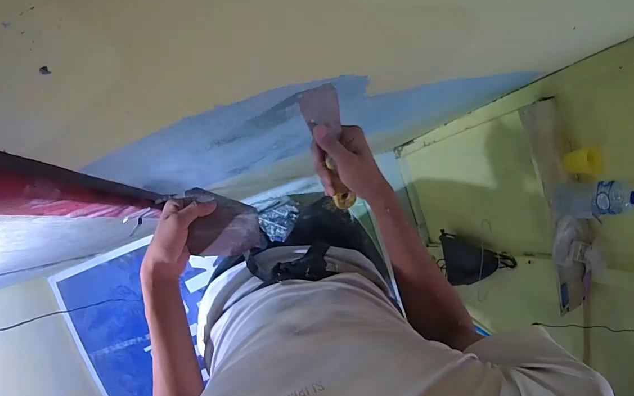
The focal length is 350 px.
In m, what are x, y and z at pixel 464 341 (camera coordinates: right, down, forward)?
(0.205, 0.193, 0.415)

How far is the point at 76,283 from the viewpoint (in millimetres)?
1874

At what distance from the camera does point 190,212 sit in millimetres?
415

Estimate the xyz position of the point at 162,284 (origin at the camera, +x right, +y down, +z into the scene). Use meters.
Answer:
(-0.199, 0.110, 0.404)

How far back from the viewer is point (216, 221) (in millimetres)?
442

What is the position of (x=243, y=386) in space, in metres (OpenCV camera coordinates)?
(-0.058, 0.150, 0.242)

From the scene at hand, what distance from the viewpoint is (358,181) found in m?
0.449

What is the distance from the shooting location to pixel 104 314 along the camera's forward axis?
1.821 m

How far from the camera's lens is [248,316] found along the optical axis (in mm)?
388

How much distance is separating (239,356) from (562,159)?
106.0 cm

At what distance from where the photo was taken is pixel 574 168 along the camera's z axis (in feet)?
2.622

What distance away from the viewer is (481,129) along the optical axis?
1.309 meters

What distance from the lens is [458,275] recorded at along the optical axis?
5.633 feet
